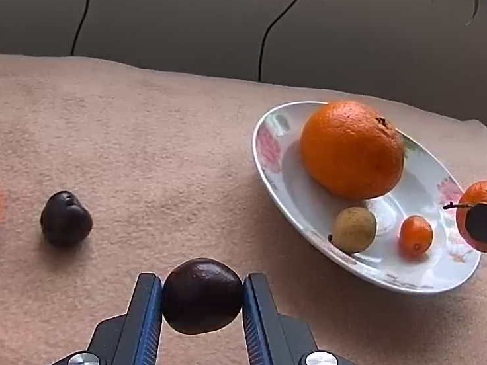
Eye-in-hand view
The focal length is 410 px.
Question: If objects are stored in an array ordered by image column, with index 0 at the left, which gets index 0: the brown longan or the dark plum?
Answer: the dark plum

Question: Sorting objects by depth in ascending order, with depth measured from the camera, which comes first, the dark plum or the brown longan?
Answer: the dark plum

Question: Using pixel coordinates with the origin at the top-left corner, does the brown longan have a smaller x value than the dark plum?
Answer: no

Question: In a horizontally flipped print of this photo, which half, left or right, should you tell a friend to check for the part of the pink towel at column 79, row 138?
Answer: right

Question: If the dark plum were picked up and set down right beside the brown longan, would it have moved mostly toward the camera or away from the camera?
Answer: away from the camera

